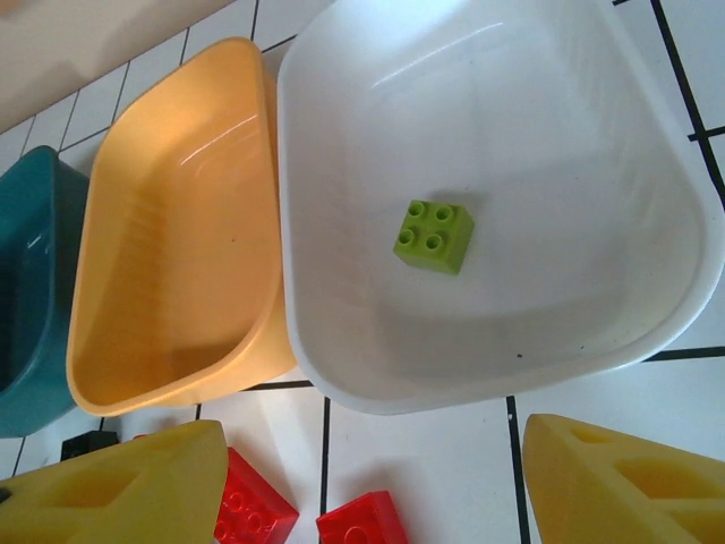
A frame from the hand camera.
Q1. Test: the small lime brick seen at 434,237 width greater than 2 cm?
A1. Yep.

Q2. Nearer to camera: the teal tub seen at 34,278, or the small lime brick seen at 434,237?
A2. The small lime brick.

